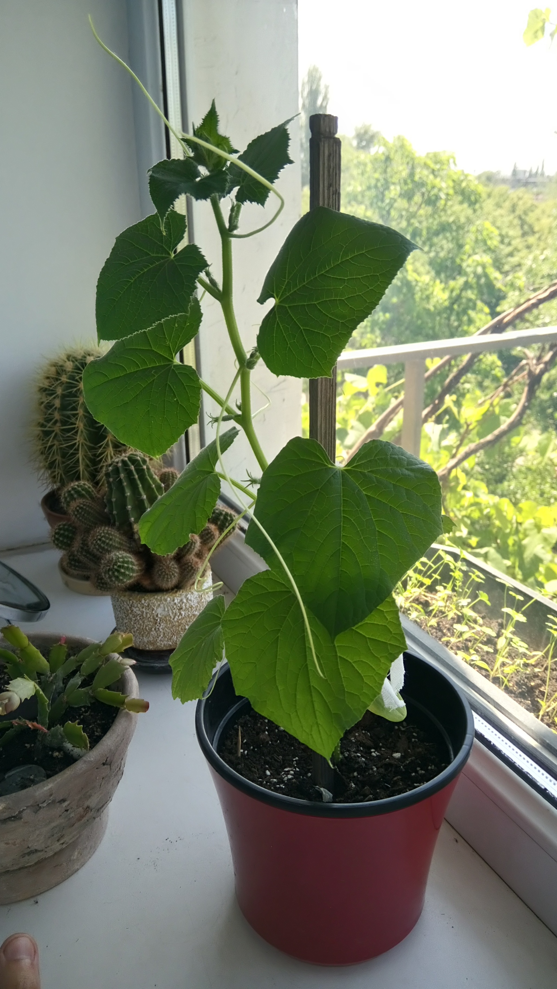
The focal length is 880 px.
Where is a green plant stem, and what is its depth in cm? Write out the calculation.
Location: (236, 336)
Edges: (215, 196), (262, 469)
Span in pixels = sqrt((262 - 215)^2 + (469 - 196)^2) = 277 px
True span: about 15.9 cm
Depth = focal length * true span / span in pixels = 880 * 15.9 / 277 = 50.5 cm
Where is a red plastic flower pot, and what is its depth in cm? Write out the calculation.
Location: (335, 846)
Edges: (267, 941), (445, 676)
Span in pixels = sqrt((445 - 267)^2 + (941 - 676)^2) = 319 px
True span: about 19.9 cm
Depth = focal length * true span / span in pixels = 880 * 19.9 / 319 = 54.9 cm
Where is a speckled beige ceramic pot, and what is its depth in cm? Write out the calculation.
Location: (158, 614)
Edges: (116, 624), (210, 599)
Span in pixels = sqrt((210 - 116)^2 + (624 - 599)^2) = 97 px
True span: about 9.5 cm
Depth = focal length * true span / span in pixels = 880 * 9.5 / 97 = 86.2 cm
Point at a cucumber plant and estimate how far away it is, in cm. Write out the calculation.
Location: (301, 492)
Edges: (138, 82), (330, 755)
Span in pixels = sqrt((330 - 138)^2 + (755 - 82)^2) = 700 px
True span: about 37.3 cm
Depth = focal length * true span / span in pixels = 880 * 37.3 / 700 = 46.9 cm
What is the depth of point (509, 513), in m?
0.879
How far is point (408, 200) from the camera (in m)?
1.042
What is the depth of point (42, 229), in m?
1.085
